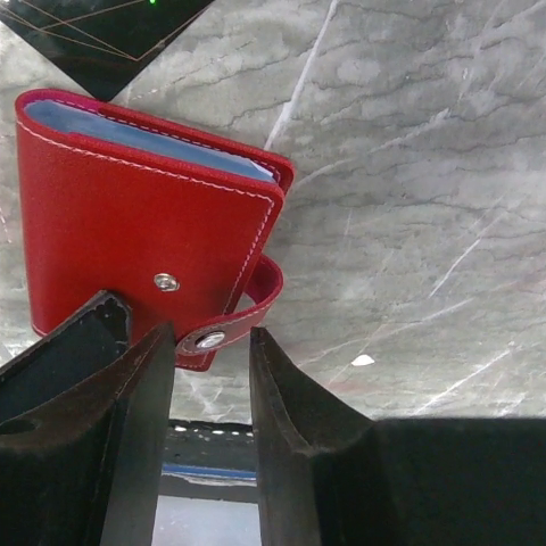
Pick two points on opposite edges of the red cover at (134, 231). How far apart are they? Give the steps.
True size ≈ 8.3 cm
Edge pixels: (22, 205), (276, 265)
Apparent size = sqrt((276 - 22)^2 + (265 - 205)^2) = 261 px
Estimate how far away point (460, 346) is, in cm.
20.3
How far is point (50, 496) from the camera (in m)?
0.052
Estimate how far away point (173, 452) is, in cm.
32.0
